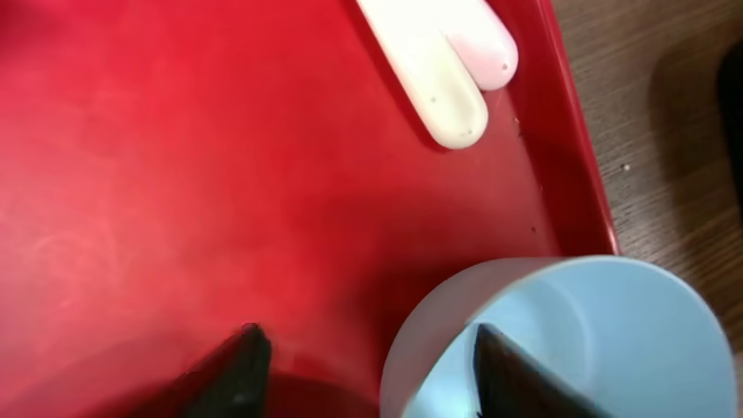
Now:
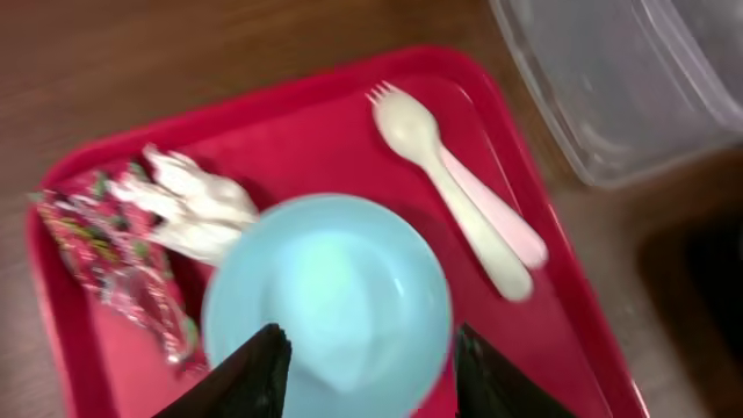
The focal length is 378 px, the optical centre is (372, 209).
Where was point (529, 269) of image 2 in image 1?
[485, 93]
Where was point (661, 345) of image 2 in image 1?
[658, 212]
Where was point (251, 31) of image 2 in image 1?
out of view
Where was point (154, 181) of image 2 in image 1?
out of view
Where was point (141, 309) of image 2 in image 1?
out of view
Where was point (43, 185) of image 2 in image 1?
out of view
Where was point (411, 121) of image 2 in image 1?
out of view
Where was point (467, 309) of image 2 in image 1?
[373, 166]
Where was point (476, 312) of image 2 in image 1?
[390, 172]
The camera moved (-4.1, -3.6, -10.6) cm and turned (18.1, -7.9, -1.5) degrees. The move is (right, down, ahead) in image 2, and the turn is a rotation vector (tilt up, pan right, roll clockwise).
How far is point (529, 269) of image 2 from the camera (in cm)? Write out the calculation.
Match in image 1: (485, 93)
Lens distortion: small
With the camera's turn undone = (485, 93) rotated by (-18.1, 7.9, 1.5) degrees = (540, 217)
Disparity in y = 217 − 269 = -52 px
Pixels from centre = 217 − 209 = 8 px
Depth = (focal length × move down − pixels from centre × move ahead) ÷ disparity = (378 × (-3.6) − 8 × (-10.6)) ÷ (-52) = (-1360.8 − (-84.8)) ÷ (-52) = -1276 ÷ (-52) = 24.5 cm
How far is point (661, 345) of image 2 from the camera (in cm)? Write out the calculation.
Match in image 1: (658, 212)
Lens distortion: small
With the camera's turn undone = (658, 212) rotated by (-18.1, 7.9, 1.5) degrees = (771, 355)
Disparity in x = 771 − 661 = 110 px
Pixels from centre = 771 − 372 = 399 px
Depth = (focal length × move right − pixels from centre × move ahead) ÷ disparity = (378 × (-4.1) − 399 × (-10.6)) ÷ 110 = (-1549.8 − (-4229.4)) ÷ 110 = 2679.6 ÷ 110 = 24.4 cm
